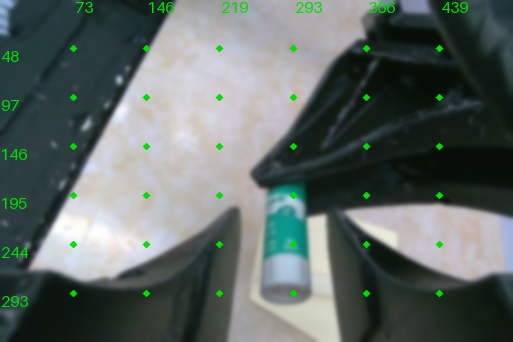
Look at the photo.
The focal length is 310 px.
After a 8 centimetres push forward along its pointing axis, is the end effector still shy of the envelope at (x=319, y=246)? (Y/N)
Y
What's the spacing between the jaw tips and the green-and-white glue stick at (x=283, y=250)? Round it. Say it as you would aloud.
three centimetres
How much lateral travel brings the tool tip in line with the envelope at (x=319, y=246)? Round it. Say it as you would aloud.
right four centimetres
